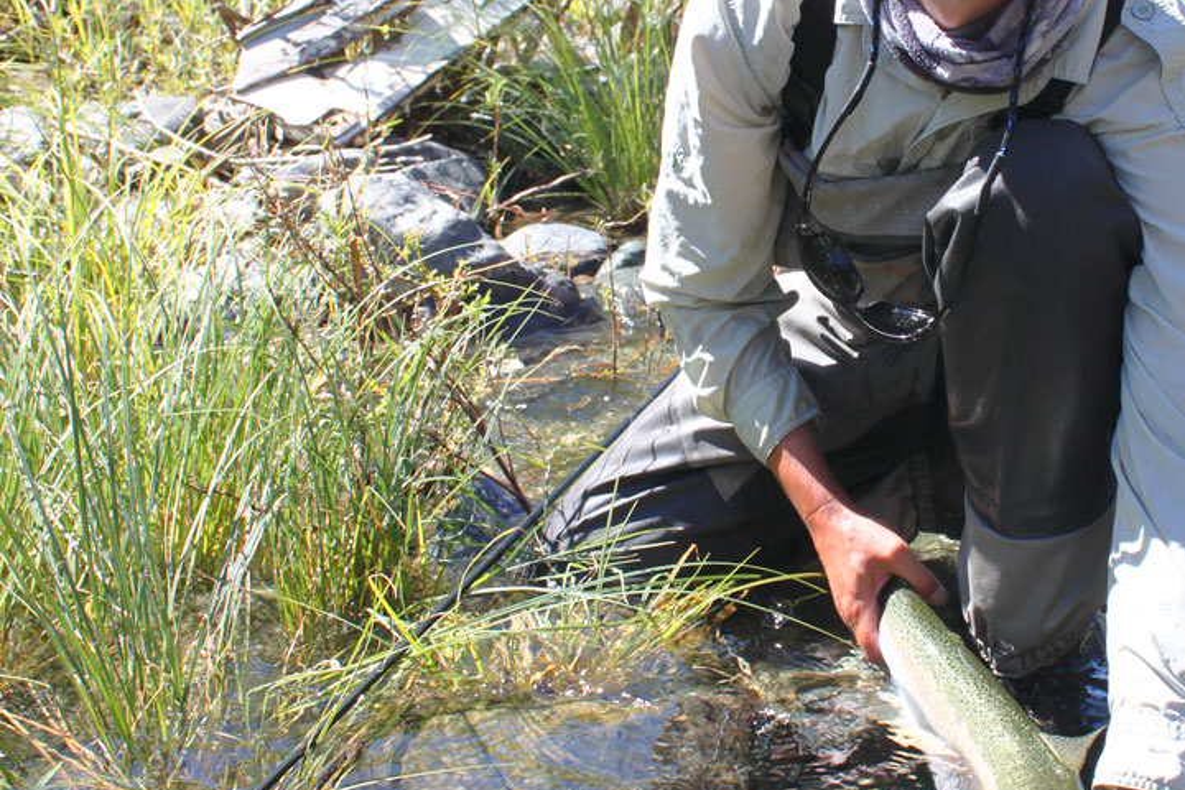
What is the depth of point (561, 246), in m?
5.617
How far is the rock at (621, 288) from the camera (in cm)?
546.9
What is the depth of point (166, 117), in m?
5.441
